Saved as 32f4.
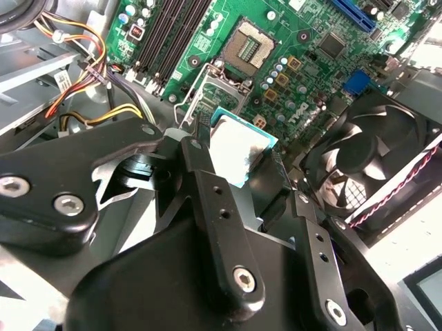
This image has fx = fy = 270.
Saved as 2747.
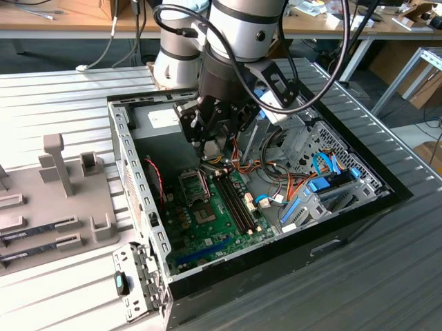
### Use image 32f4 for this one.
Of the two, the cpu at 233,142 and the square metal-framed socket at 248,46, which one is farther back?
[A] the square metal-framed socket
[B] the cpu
A

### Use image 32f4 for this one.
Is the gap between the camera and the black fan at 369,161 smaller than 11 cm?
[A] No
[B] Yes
A

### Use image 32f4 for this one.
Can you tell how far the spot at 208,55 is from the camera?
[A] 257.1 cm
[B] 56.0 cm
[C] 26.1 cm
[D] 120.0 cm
C

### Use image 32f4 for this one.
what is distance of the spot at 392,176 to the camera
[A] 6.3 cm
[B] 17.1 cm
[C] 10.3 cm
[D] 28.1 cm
B

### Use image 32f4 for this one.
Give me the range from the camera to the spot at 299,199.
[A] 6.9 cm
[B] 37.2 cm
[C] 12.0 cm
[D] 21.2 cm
C

